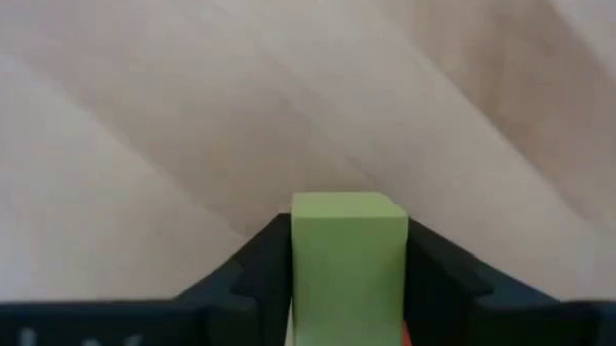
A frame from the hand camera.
How far back from the lens is the spot at pixel [70, 69]? Reply in plain English.
=> Maybe 108 mm.
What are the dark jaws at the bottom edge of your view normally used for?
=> Gripping objects
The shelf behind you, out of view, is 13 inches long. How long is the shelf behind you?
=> The shelf behind you is 13 inches long.
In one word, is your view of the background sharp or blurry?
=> Blurry
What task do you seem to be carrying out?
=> You seem to be picking up or holding a green block.
